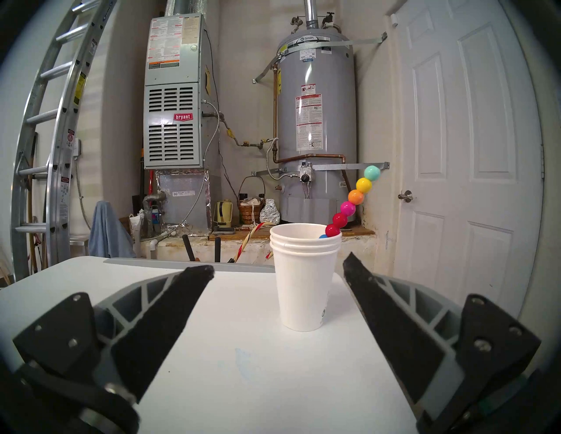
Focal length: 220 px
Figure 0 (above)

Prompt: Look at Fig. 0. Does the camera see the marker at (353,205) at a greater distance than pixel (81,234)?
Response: No.

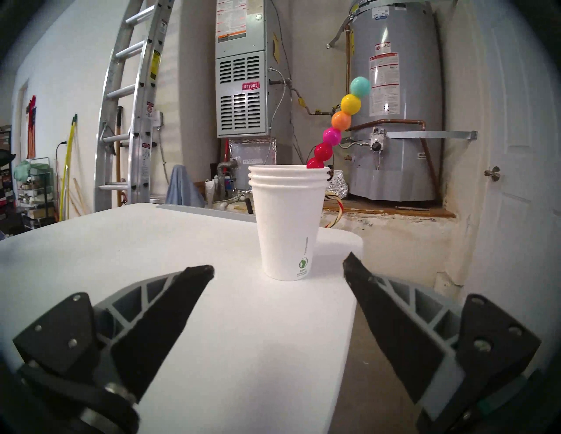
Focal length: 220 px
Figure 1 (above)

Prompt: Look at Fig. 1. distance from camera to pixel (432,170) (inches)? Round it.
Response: 48

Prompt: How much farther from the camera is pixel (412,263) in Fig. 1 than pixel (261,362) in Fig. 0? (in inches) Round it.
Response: 40

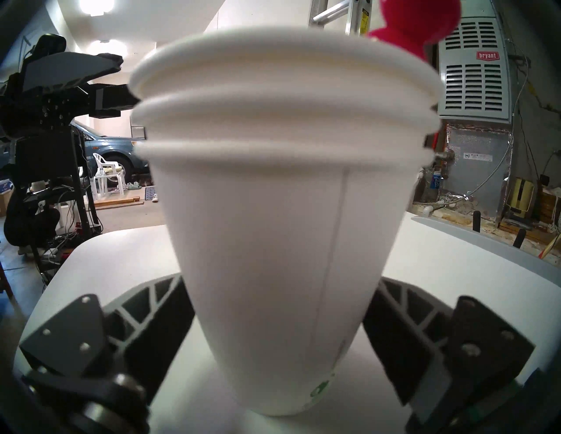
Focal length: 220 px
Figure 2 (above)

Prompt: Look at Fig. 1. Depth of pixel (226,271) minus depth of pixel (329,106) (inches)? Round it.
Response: -61

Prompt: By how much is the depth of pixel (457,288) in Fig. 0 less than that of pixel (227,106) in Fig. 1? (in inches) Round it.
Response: 20

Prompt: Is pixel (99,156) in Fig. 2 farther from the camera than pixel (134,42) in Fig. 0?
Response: Yes.

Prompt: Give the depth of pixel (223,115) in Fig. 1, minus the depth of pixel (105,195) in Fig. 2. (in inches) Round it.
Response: -93

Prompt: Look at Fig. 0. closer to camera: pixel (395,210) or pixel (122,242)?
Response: pixel (122,242)

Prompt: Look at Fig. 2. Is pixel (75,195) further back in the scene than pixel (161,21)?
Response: No.

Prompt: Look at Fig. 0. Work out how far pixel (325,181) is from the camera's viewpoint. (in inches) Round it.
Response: 57

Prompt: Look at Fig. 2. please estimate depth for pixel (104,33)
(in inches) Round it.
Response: 122

